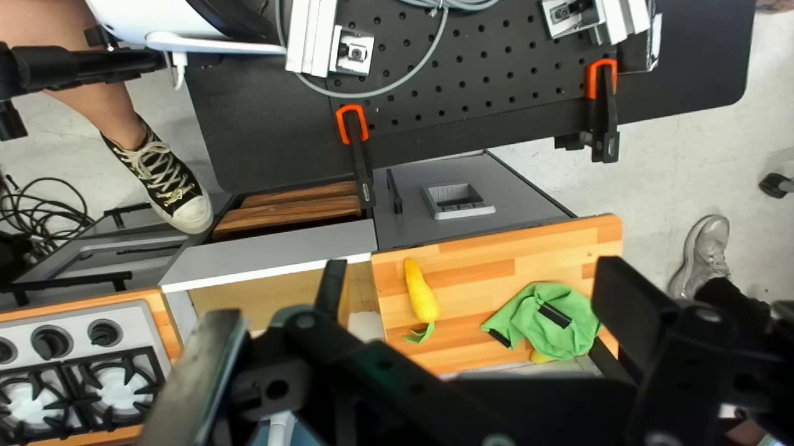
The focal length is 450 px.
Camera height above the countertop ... 58.9 cm
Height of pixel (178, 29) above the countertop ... 13.7 cm
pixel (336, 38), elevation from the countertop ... 1.8 cm
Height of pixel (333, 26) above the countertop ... 2.3 cm
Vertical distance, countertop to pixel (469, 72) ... 0.0 cm
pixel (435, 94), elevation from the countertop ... 0.0 cm
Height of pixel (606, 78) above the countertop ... 3.5 cm
